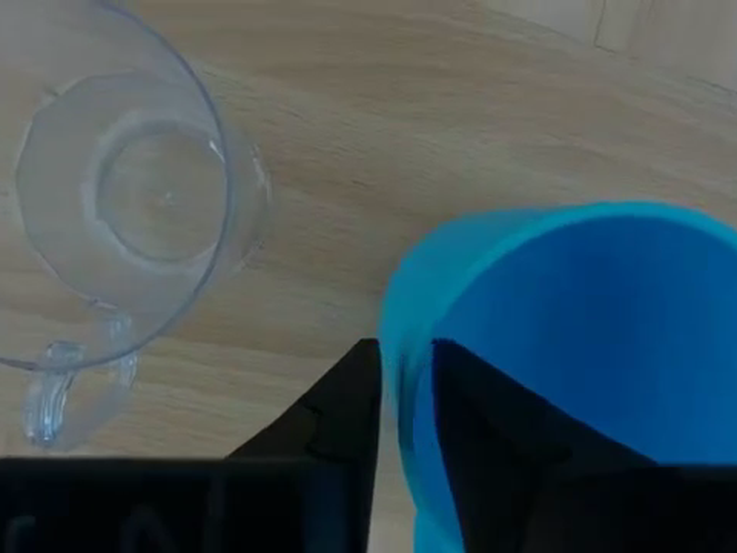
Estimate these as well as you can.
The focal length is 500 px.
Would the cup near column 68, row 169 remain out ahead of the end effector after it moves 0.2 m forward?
no

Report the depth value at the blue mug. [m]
0.151 m

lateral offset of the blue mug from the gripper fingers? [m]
right by 0.066 m

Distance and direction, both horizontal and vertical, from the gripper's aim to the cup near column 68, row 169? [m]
left by 0.118 m / up by 0.033 m

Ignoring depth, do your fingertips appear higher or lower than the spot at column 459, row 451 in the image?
higher

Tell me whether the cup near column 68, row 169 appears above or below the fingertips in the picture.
above

